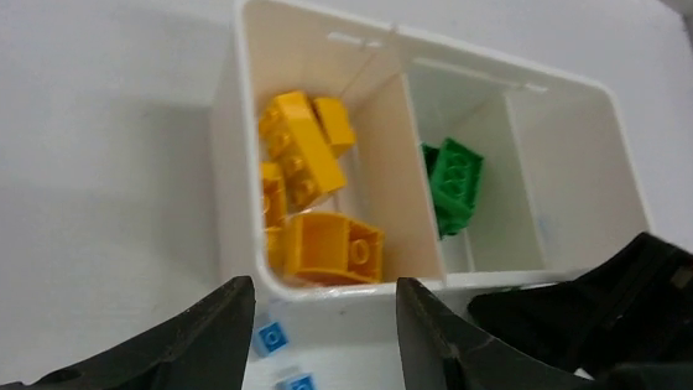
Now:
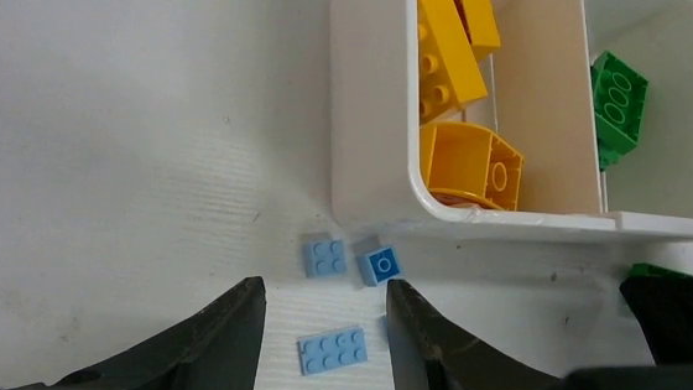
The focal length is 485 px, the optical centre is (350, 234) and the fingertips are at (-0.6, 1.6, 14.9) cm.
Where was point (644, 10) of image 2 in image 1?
[471, 102]
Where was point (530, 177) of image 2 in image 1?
[390, 248]
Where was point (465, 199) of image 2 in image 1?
[330, 275]
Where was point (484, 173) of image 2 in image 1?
[343, 251]
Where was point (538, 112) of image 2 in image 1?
[391, 193]
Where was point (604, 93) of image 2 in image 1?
[446, 172]
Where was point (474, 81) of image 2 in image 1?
[334, 173]
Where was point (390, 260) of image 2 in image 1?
[277, 333]
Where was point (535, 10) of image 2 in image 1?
[379, 112]
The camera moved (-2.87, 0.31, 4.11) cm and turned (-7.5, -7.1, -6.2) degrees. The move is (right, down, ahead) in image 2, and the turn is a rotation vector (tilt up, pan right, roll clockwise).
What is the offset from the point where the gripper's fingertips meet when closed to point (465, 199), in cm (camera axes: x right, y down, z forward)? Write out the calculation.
Same point in image 1: (330, 275)
Lens distortion: small
With the camera's turn undone = (330, 275) rotated by (7.5, 7.1, 6.2) degrees = (389, 212)
Disparity in x = 389 − 465 = -76 px
Pixels from centre = 389 − 350 = 39 px
Depth = (focal length × move right − pixels from centre × move ahead) / disparity = (485 × (-2.87) − 39 × 4.11) / (-76) = (-1391.95 − 160.29) / (-76) = -1552.24 / (-76) = 20.4 cm
Right of the camera = (x − centre x) × depth / focal length = (465 − 350) × 20.4 / 485 = 4.8 cm
Down from the camera = (y − centre y) × depth / focal length = (199 − 234) × 20.4 / 485 = -1.5 cm
From the fingertips = (right, down, depth) − fingertips = (4.8, -1.5, 20.4) − (-0.6, 1.6, 14.9) = (5.4, -3.1, 5.5) cm
Between the fingers? no
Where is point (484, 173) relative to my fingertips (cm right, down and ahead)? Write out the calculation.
Same point in image 1: (343, 251)
Lens distortion: small
With the camera's turn undone = (343, 251) rotated by (7.5, 7.1, 6.2) degrees = (405, 190)
Disparity in x = 405 − 484 = -79 px
Pixels from centre = 405 − 350 = 55 px
Depth = (focal length × move right − pixels from centre × move ahead) / disparity = (485 × (-2.87) − 55 × 4.11) / (-79) = (-1391.95 − 226.05) / (-79) = -1618 / (-79) = 20.5 cm
Right of the camera = (x − centre x) × depth / focal length = (484 − 350) × 20.5 / 485 = 5.7 cm
Down from the camera = (y − centre y) × depth / focal length = (173 − 234) × 20.5 / 485 = -2.6 cm
From the fingertips = (right, down, depth) − fingertips = (5.7, -2.6, 20.5) − (-0.6, 1.6, 14.9) = (6.3, -4.2, 5.6) cm
Between the fingers? no
